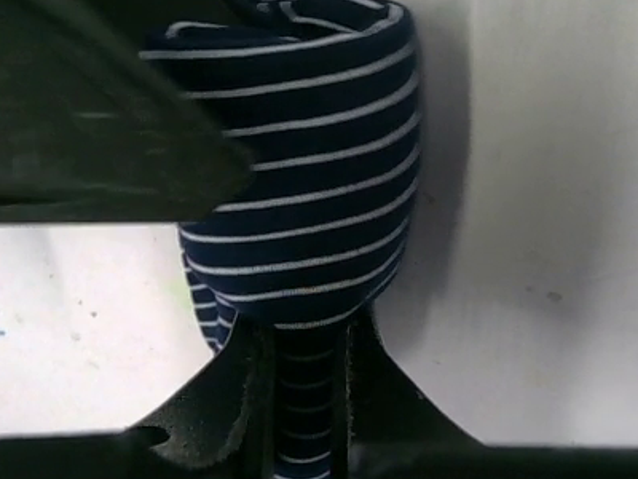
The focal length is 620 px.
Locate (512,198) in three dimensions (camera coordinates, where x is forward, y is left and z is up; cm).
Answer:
(13.3, -4.2, 0.9)

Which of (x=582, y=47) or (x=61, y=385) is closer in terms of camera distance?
(x=582, y=47)

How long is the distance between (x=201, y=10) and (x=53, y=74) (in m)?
0.06

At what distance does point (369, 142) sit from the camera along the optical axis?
0.11m

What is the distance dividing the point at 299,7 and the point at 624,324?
97mm

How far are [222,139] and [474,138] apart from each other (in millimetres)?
65

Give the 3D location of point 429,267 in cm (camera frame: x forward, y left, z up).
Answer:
(15.1, -2.7, -0.7)

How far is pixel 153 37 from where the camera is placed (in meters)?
0.11

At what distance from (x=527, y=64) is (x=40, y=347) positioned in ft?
0.71

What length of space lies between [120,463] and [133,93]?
5.8 cm

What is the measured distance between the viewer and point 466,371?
161 millimetres

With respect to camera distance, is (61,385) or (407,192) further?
(61,385)

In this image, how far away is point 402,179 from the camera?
0.12m

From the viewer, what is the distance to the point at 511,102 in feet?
0.41

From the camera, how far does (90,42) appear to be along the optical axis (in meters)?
0.08

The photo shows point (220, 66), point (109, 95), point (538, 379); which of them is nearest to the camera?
point (109, 95)

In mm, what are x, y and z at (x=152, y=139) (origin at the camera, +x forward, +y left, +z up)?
(84, 22, 13)

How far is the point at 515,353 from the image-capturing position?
0.15 m

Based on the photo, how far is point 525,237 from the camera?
0.447 feet

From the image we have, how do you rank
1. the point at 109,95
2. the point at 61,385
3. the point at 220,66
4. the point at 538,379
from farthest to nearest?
the point at 61,385
the point at 538,379
the point at 220,66
the point at 109,95

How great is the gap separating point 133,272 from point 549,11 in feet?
0.49

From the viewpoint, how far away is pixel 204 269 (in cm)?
12.1

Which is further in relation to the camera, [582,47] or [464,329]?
[464,329]
